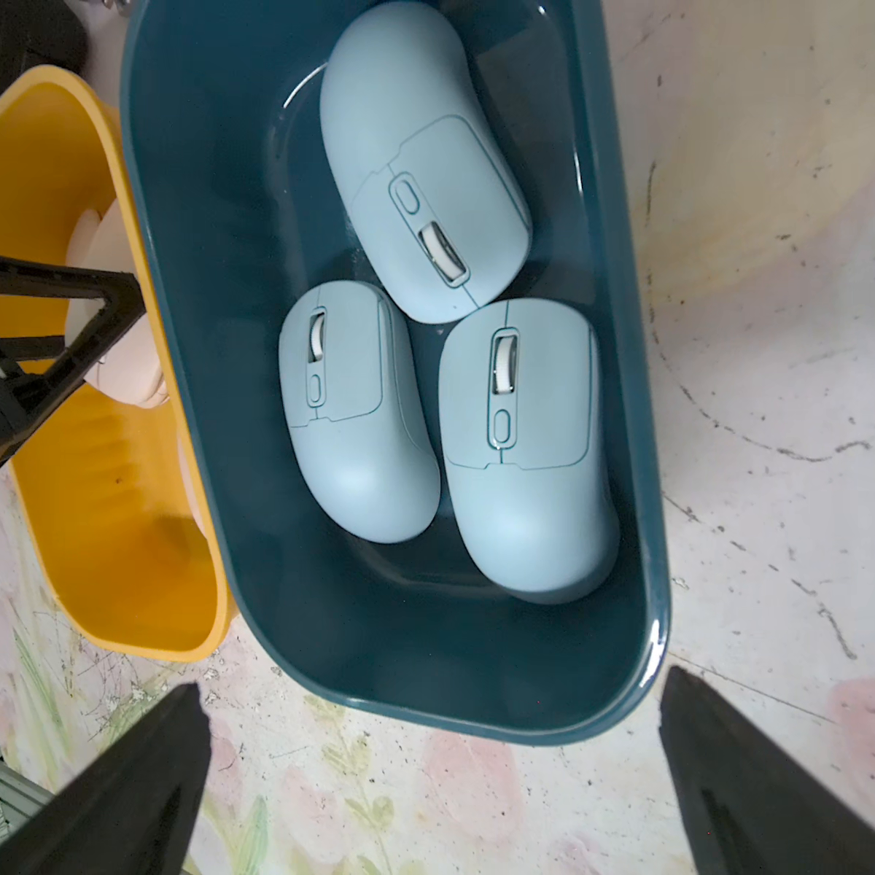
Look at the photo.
### How far am I from the yellow bin at (x=134, y=569), measured at the fingertips? Roughly is fine.
11 in

### quick check: the dark blue bin at (x=391, y=630) left or right of the tool tip
left

### In gripper-forward terms, how far away is the dark blue bin at (x=391, y=630) from the tips? Roughly is fine.
4 in

